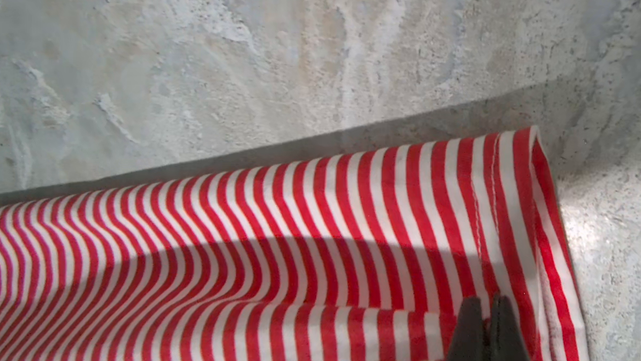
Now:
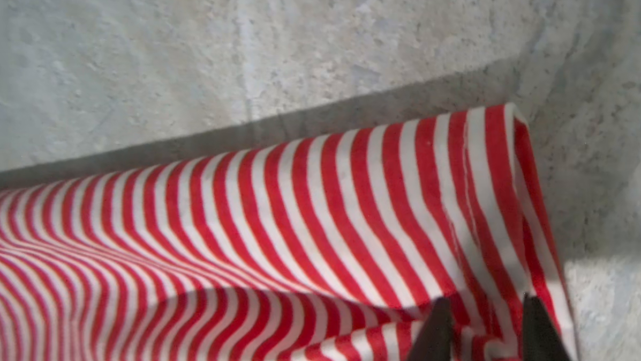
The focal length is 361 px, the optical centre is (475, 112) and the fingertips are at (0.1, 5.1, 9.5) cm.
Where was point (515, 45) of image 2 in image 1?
[562, 120]
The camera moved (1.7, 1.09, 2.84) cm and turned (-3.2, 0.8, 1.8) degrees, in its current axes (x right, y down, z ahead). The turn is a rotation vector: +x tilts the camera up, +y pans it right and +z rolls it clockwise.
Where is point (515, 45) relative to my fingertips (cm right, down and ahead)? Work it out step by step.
In image 1: (562, 120)
Lens distortion: small, but non-square pixels can throw off triangulation
Depth by eye ≈ 9.3 cm
Right of the camera = (x − centre x) × depth ÷ focal length = (515 − 475) × 9.3 ÷ 361 = 1.0 cm
Down from the camera = (y − centre y) × depth ÷ focal length = (45 − 112) × 9.3 ÷ 361 = -1.7 cm
From the fingertips = (right, down, depth) − fingertips = (1.0, -1.7, 9.3) − (0.1, 5.1, 9.5) = (0.9, -6.8, -0.2) cm
Between the fingers? no
